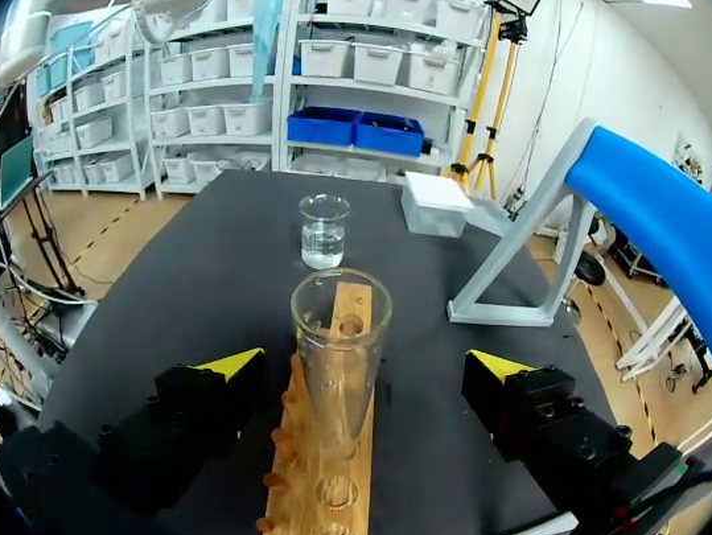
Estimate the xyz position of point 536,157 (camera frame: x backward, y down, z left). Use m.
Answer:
(-1.999, -0.985, -1.638)

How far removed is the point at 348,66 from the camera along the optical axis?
1350 mm

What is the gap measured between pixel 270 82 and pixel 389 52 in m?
0.749

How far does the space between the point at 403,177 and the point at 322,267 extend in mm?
1876

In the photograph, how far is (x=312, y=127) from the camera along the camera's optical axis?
153.3cm

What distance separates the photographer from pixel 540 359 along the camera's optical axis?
28.1 cm

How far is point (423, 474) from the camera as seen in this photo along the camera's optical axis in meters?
0.184

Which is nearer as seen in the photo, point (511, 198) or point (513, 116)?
point (513, 116)

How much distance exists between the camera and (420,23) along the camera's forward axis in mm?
1127

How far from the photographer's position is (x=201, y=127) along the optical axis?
1.598m

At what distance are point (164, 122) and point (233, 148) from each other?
0.645 m

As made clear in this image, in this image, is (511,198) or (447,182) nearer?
(447,182)

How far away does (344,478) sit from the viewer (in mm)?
119

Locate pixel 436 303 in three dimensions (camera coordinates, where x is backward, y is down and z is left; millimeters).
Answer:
(-350, 47, -104)

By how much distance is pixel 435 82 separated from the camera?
1299 mm

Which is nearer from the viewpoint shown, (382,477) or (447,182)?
(382,477)

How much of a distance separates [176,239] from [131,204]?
2343 mm
